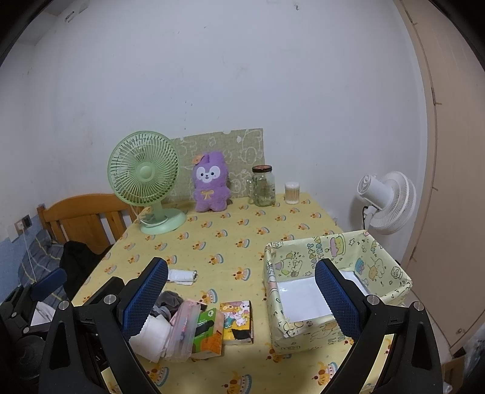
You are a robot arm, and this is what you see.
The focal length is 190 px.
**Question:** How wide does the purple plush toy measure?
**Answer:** 12.2 cm

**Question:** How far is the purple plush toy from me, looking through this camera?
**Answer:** 65.5 cm

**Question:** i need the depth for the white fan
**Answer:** 59.2 cm

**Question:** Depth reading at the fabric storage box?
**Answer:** 15.7 cm

